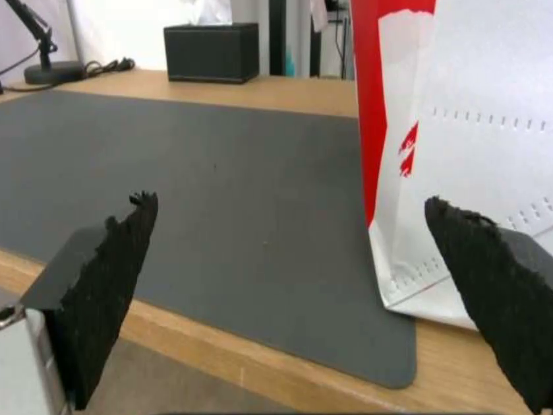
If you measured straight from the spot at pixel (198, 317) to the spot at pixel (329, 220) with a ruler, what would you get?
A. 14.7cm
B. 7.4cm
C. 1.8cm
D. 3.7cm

A. 14.7cm

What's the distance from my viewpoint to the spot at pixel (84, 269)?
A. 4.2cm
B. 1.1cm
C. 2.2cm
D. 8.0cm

D. 8.0cm

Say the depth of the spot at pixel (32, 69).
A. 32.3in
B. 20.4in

A. 32.3in

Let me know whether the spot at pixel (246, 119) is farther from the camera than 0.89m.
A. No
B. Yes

A. No

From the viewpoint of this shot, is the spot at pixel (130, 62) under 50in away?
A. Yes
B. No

A. Yes

